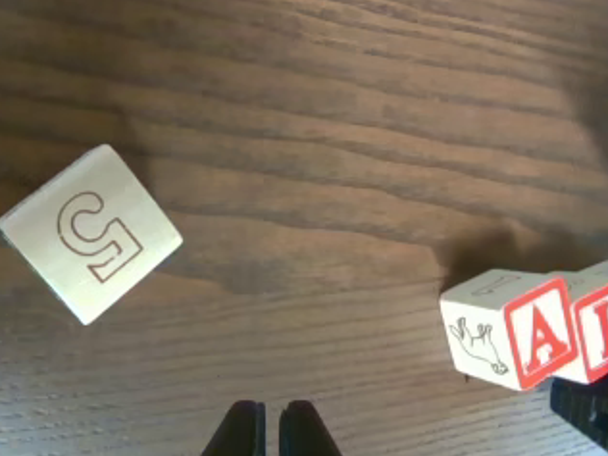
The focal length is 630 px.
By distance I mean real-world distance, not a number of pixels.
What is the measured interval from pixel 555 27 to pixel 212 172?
0.159 meters

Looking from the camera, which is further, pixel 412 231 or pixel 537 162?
pixel 537 162

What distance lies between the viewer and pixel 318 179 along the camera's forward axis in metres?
0.201

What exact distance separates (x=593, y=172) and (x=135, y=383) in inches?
7.97

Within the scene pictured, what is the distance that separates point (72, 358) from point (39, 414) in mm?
16

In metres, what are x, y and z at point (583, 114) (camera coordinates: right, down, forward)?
(0.115, -0.047, 0.262)

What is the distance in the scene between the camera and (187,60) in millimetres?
179

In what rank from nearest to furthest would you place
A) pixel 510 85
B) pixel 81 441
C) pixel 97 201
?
1. pixel 97 201
2. pixel 81 441
3. pixel 510 85

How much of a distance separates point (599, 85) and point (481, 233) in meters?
0.090

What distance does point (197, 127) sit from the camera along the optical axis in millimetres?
181

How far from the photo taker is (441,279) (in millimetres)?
227

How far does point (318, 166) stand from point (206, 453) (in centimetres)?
13.5

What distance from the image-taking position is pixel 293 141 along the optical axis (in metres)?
0.197

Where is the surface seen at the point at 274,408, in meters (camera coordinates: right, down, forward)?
(-0.009, 0.056, 0.196)

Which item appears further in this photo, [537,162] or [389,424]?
[537,162]

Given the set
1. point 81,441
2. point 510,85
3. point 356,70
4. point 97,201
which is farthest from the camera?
point 510,85

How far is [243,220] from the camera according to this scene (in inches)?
7.44

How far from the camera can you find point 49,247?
134 millimetres

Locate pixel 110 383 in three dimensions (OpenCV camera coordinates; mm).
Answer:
(-53, 43, 171)

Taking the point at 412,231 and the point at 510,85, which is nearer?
the point at 412,231

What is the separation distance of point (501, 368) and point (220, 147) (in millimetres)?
117

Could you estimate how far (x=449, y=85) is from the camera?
22.7cm

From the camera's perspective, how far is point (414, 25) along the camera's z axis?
0.219 meters
